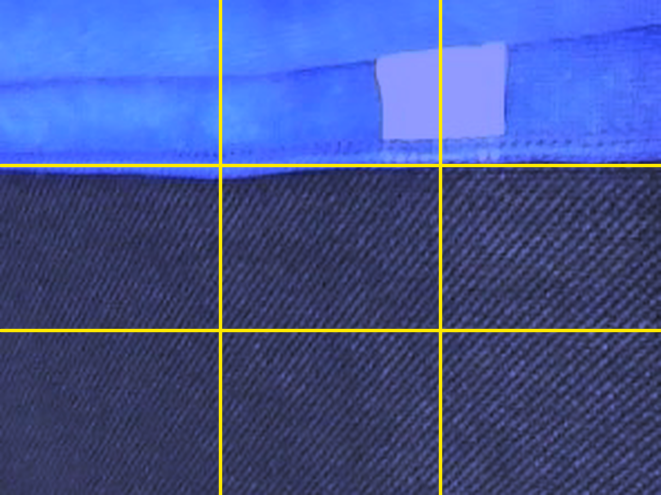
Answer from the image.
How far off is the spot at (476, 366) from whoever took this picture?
0.238 meters
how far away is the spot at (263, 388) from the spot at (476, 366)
0.056 meters
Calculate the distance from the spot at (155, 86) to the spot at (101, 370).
0.084 meters
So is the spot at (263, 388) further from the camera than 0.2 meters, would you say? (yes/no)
Yes
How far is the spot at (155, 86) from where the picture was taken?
0.244 meters
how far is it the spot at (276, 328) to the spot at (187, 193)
0.038 meters
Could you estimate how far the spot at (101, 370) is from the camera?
0.288 meters
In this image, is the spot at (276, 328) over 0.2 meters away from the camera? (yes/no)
Yes
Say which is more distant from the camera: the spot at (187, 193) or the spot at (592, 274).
The spot at (187, 193)
